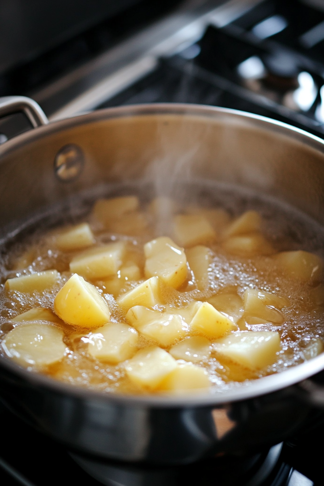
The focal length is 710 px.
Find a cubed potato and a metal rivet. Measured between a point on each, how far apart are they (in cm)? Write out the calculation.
Cubed potato: at (250, 348), depth ≈ 40.1 cm
Metal rivet: at (69, 162), depth ≈ 51.2 cm
Difference in the image plane ≈ 16.5 cm
Depth difference = 51.2 - 40.1 = 11.1 cm
Total distance = √(difference in the image plane² + depth difference²) = √(16.5² + 11.1²) = 19.9 cm
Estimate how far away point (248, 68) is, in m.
0.626
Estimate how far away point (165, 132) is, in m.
0.516
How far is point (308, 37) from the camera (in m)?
0.670
